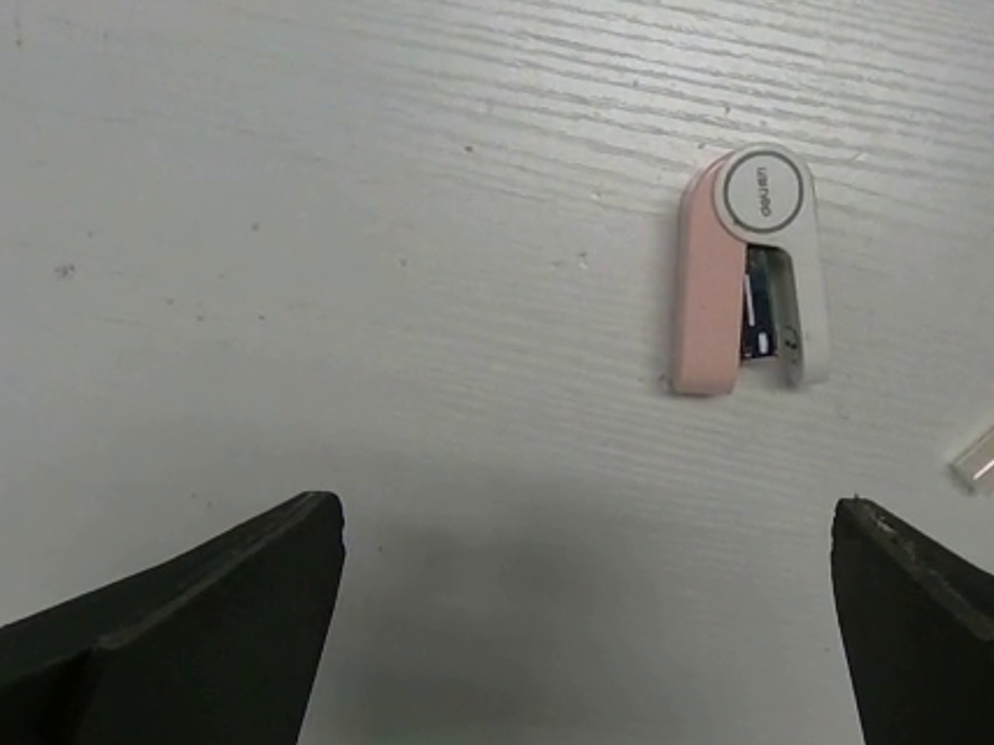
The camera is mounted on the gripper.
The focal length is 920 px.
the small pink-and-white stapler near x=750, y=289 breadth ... 36 millimeters
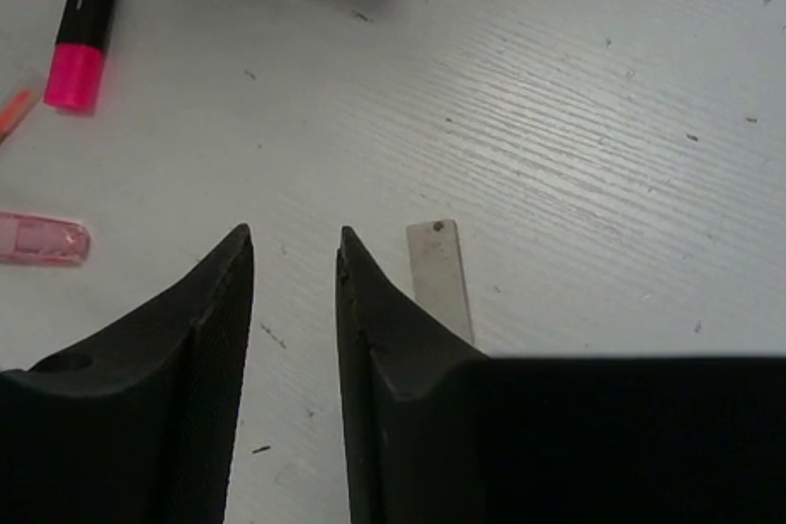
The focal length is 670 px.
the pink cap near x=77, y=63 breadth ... 26 millimeters
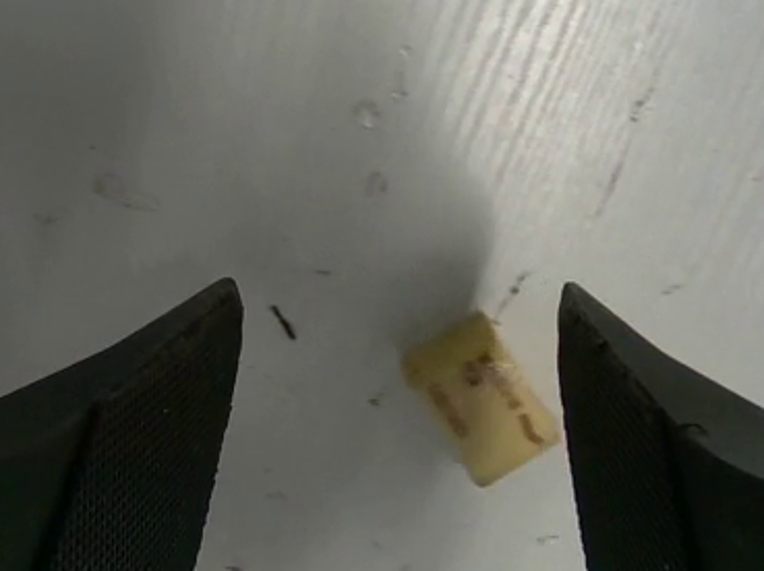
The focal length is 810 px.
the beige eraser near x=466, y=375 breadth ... 20 millimeters
